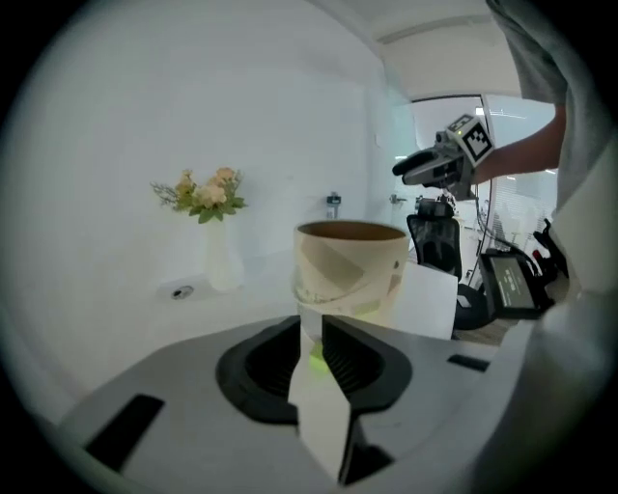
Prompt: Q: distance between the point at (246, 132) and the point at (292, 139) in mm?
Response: 186 mm.

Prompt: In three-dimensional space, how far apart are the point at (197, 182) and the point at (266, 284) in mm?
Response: 380 mm.

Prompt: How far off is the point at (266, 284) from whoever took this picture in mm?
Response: 400 mm.

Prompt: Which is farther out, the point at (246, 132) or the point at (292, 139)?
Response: The point at (292, 139).

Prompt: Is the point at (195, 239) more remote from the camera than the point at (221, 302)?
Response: Yes.

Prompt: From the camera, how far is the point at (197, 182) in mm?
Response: 365 mm.

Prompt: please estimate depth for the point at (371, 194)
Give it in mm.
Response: 946 mm.

